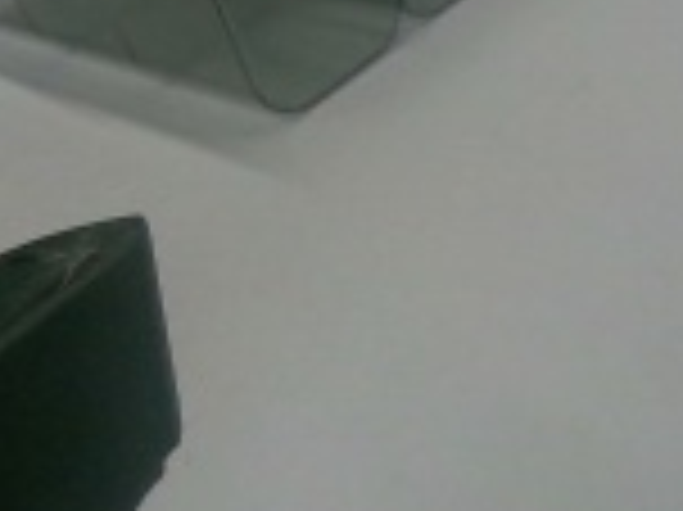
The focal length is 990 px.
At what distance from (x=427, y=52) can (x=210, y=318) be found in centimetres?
12.1

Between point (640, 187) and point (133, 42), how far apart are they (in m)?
0.171

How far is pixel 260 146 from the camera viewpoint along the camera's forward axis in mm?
295

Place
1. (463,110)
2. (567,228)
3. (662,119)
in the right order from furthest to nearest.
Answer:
1. (463,110)
2. (662,119)
3. (567,228)

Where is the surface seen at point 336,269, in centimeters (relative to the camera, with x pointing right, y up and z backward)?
(0.0, -0.3, -24.2)

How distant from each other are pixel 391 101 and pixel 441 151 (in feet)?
0.112

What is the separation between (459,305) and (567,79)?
0.094m

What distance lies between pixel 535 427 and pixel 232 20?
5.79 inches

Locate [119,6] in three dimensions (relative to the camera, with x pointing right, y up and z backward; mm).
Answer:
(-63, 74, -316)

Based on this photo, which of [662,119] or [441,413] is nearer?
[441,413]

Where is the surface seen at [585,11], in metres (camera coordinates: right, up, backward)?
(0.077, 0.078, -0.306)

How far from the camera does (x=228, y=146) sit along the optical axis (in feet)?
0.985

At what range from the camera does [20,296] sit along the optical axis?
0.263 ft

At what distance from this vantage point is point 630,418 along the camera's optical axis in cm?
17.8

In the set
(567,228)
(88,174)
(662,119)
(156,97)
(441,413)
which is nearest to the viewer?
(441,413)

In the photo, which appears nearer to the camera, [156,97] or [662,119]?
[662,119]

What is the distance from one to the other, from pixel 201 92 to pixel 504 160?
0.384 ft

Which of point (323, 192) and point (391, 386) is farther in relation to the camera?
point (323, 192)

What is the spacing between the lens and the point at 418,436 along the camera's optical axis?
193mm

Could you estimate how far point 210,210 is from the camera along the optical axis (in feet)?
0.910

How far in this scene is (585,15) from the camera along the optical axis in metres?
0.303

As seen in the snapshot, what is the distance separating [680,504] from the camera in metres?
0.161

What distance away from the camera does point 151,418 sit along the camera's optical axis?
9.0cm
